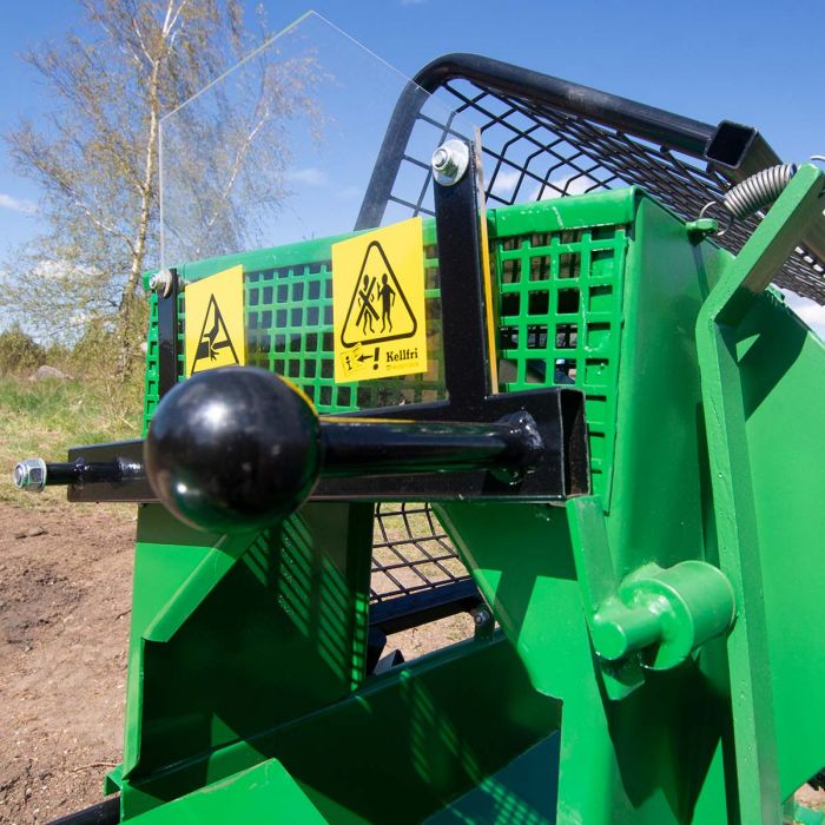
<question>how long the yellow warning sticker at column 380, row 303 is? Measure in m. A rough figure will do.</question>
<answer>0.10 meters.</answer>
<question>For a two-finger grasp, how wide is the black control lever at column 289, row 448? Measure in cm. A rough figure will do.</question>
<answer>5 centimeters.</answer>
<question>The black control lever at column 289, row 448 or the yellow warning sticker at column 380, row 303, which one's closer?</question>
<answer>The black control lever.</answer>
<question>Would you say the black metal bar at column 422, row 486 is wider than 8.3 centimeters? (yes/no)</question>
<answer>No.</answer>
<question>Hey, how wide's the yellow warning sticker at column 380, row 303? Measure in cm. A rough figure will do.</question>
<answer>6 centimeters.</answer>
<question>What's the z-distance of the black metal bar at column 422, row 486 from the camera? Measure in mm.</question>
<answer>674 millimeters.</answer>
